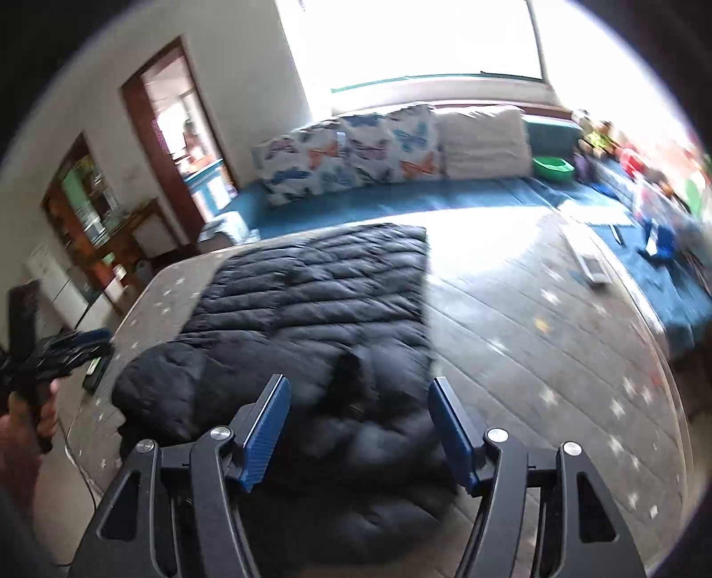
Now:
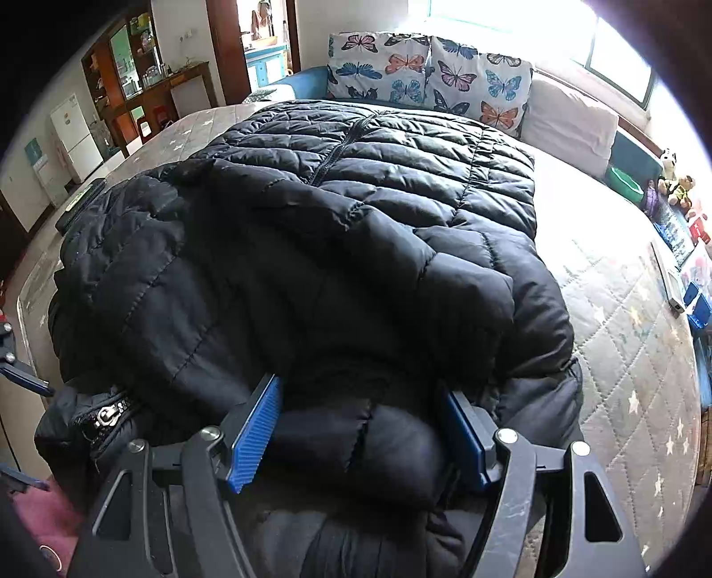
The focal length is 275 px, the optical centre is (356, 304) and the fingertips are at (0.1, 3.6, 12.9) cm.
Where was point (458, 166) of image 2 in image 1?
[358, 285]
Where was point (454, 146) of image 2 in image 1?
[355, 264]
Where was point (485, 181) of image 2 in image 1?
[378, 289]
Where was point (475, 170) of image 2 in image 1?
[370, 282]
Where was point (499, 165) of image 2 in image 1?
[389, 266]
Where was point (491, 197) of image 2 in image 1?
[382, 303]
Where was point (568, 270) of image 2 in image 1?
[459, 322]
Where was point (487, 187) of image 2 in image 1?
[380, 294]
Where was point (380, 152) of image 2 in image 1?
[305, 295]
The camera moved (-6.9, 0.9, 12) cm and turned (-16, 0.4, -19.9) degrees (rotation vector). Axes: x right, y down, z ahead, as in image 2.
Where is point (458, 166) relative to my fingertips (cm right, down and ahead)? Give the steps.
In image 1: (358, 285)
Lens distortion: too large to triangulate
Depth by eye ~ 22.3 cm
Right of the camera ~ 9.6 cm
Down from the camera ~ -13.0 cm
Offset = (right, down, depth) - fingertips = (9.6, -13.0, 22.3) - (0.1, 3.6, 12.9) = (9.5, -16.6, 9.4) cm
Would the fingertips close on that exact spot? no
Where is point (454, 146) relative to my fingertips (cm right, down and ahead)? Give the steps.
In image 1: (355, 264)
Lens distortion: too large to triangulate
Depth by eye ~ 24.3 cm
Right of the camera ~ 10.4 cm
Down from the camera ~ -16.7 cm
Offset = (right, down, depth) - fingertips = (10.4, -16.7, 24.3) - (0.1, 3.6, 12.9) = (10.3, -20.3, 11.4) cm
Would the fingertips close on that exact spot? no
